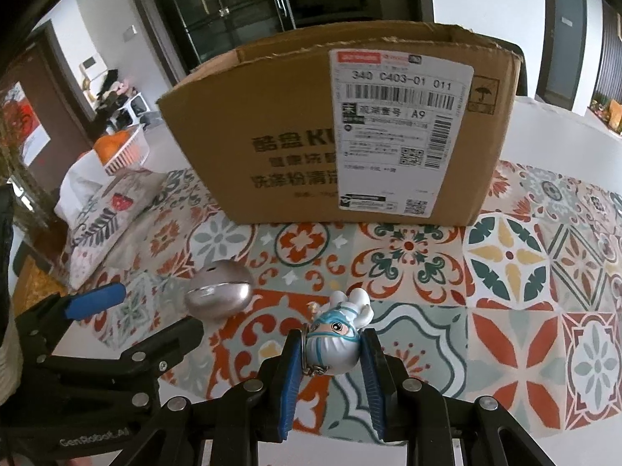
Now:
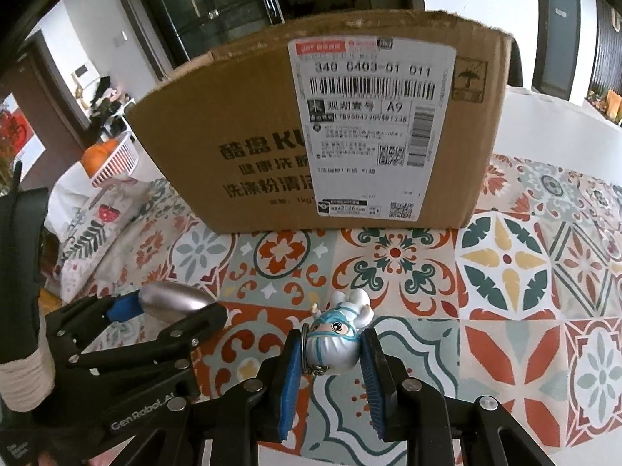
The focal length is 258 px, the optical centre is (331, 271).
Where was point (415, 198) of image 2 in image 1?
[429, 196]
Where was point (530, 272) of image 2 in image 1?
[531, 267]
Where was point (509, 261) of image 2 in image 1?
[511, 257]
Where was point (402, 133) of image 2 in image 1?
[423, 138]
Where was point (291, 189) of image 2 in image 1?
[316, 183]
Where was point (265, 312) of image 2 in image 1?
[286, 298]
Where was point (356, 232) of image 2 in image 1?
[373, 226]
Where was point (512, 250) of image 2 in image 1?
[514, 248]
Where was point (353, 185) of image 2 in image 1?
[374, 182]
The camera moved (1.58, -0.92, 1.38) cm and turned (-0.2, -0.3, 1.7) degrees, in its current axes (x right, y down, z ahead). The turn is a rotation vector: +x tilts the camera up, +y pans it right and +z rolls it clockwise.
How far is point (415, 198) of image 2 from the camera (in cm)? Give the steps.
Same point in image 1: (429, 196)
Lens distortion: too large to triangulate
Depth by eye ≈ 16.1 cm
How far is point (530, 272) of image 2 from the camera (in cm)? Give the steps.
Same point in image 1: (531, 267)
Lens distortion: too large to triangulate
Depth by eye ≈ 15.7 cm
